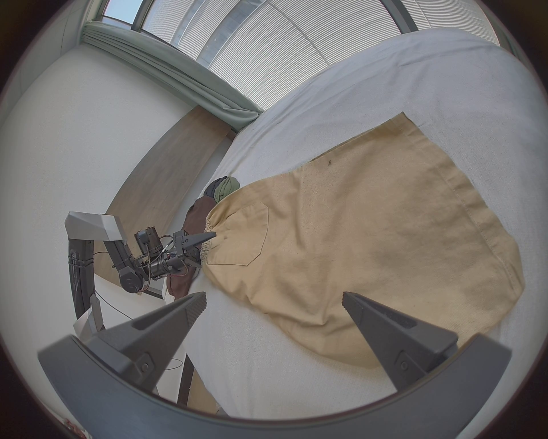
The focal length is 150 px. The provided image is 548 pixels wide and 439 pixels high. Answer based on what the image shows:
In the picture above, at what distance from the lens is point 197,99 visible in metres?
0.920

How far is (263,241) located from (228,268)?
75mm

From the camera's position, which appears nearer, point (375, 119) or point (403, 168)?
point (403, 168)

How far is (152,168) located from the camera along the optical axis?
30.57 inches

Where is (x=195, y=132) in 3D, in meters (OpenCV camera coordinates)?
(-0.623, -0.708, 1.004)

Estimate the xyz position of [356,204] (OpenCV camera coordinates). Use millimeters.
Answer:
(99, -19, 161)

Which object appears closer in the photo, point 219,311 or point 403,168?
point 403,168

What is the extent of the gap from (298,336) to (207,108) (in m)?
1.472

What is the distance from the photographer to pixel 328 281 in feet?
0.457

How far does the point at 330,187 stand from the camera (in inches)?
7.44

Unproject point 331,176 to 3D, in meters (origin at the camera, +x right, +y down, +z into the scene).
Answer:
(0.083, -0.062, 0.197)

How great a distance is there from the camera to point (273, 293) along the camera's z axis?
16.0cm

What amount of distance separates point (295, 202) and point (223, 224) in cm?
20.0

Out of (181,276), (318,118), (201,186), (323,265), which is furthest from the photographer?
(201,186)

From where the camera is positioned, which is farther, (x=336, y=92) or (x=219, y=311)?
(x=336, y=92)

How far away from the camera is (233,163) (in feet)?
2.205

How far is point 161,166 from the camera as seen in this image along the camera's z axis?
816 mm

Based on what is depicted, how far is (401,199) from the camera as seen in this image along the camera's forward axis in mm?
122

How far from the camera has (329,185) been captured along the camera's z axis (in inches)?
7.55

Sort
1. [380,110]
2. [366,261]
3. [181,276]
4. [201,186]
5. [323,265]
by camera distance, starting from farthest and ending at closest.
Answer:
[201,186] → [181,276] → [380,110] → [323,265] → [366,261]

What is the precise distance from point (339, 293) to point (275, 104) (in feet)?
3.849

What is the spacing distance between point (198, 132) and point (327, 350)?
1398 mm

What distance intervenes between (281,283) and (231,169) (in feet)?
2.006
